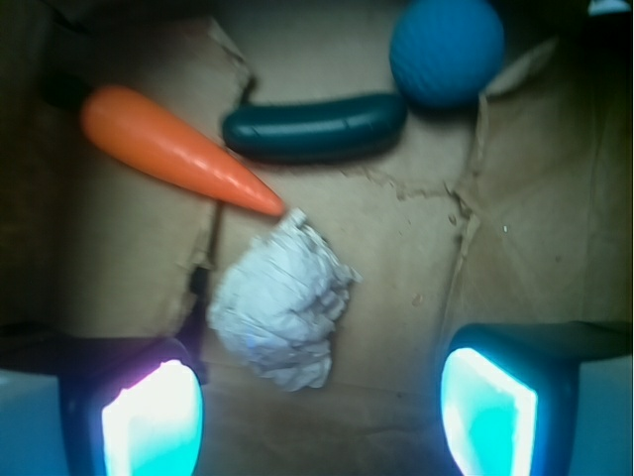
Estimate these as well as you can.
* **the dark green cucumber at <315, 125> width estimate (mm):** 22
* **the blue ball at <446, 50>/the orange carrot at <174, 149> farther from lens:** orange carrot
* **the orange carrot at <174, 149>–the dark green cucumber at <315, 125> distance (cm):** 5.5
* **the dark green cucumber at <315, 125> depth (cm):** 12.2
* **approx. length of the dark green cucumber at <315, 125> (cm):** 7.1
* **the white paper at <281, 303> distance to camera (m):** 0.097
